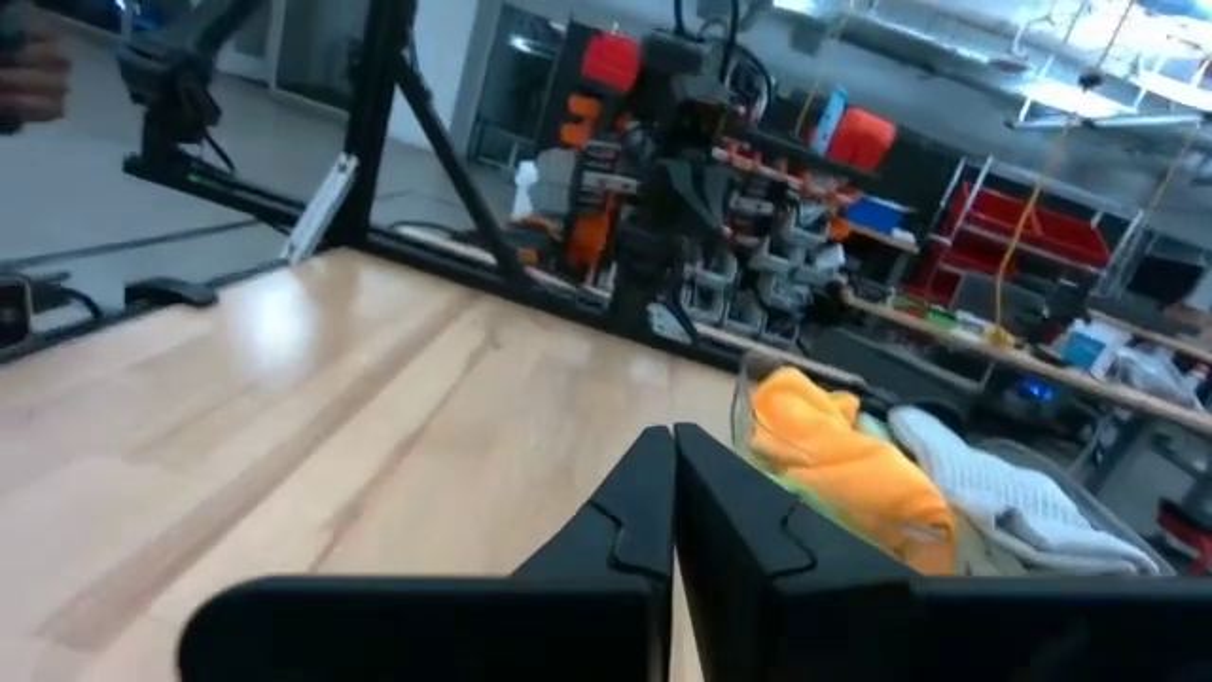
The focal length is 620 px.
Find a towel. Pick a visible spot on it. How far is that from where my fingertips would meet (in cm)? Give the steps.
Where the fingertips would meet: at (669, 447), depth ≈ 10.9 cm
Towel: at (843, 463), depth ≈ 36.4 cm
Ahead = object depth - fingertip depth = 36.4 - 10.9 = 25.5 cm
Right of the fingertips ≈ 12.9 cm
Down from the fingertips ≈ 5.3 cm
Distance = √(ahead² + right² + down²) = √(25.5² + 12.9² + 5.3²) = 29.1 cm
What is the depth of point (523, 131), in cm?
467.6
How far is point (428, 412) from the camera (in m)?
0.46
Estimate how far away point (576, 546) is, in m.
0.06
